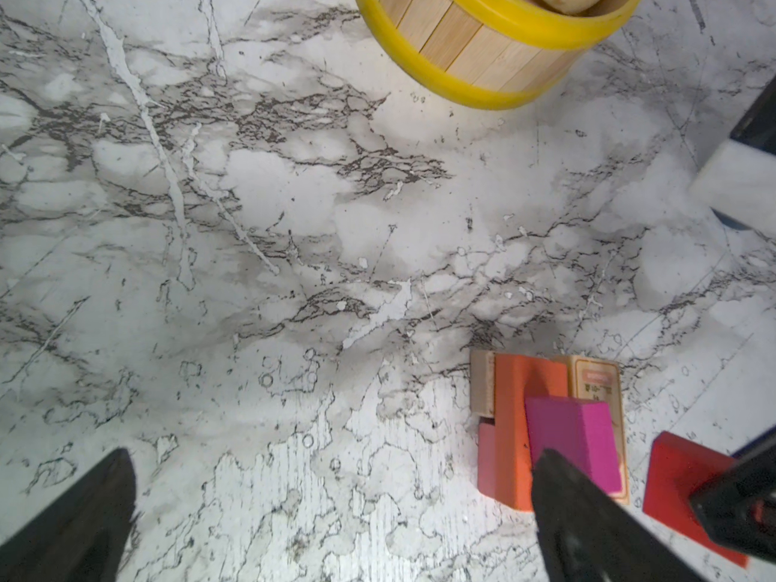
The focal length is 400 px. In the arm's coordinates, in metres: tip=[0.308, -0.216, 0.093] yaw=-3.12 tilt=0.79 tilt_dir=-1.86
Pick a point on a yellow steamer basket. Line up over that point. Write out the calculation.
Yellow steamer basket: at (468, 31)
Going straight down, the gripper lands at: (267, 424)
Offset right in the image ≈ 0.088 m
Offset up in the image ≈ 0.175 m
Image right, in the arm's axes = (cos(yaw), sin(yaw)) = (cos(-3.12), sin(-3.12)) = (-1.000, -0.022)
Image up, in the arm's axes = (-sin(yaw), cos(yaw)) = (0.022, -1.000)
Move = offset right × image right + offset up × image up = 0.088 × (-1.000, -0.022) + 0.175 × (0.022, -1.000) = (-0.084, -0.177) m
Target = tip + move = (0.308, -0.216) + (-0.084, -0.177) = (0.224, -0.393) m
Length of the move = √((-0.084)² + (-0.177)²) = 0.196 m
Lined up already (within 0.02 m)? 0.196 ≥ 0.02, so no
